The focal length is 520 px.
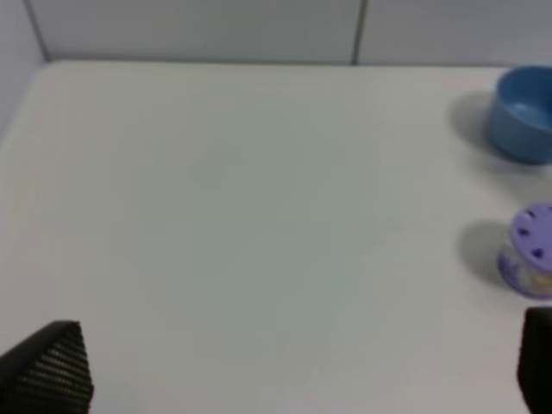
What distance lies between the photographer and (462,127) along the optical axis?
23.78 inches

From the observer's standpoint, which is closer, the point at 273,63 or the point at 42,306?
the point at 42,306

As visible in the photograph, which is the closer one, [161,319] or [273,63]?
[161,319]

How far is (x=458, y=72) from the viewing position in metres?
0.685

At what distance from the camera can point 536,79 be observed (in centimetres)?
60.1

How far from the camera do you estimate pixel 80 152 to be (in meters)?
0.559

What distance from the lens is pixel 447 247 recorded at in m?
0.478

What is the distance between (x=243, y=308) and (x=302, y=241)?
0.291ft

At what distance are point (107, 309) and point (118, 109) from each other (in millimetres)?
276

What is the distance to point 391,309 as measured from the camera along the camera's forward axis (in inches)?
16.94

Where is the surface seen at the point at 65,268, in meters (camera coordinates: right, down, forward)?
(-0.179, 0.055, 0.452)

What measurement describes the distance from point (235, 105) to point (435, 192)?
25.3 cm

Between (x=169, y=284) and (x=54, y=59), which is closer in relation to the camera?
(x=169, y=284)

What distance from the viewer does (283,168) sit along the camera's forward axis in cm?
54.8

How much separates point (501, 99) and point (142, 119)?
0.391m

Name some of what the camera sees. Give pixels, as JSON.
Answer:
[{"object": "blue bowl", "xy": [523, 115]}]

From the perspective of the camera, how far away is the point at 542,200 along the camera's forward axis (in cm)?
52.4

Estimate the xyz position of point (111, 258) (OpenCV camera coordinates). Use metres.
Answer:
(-0.143, 0.047, 0.461)
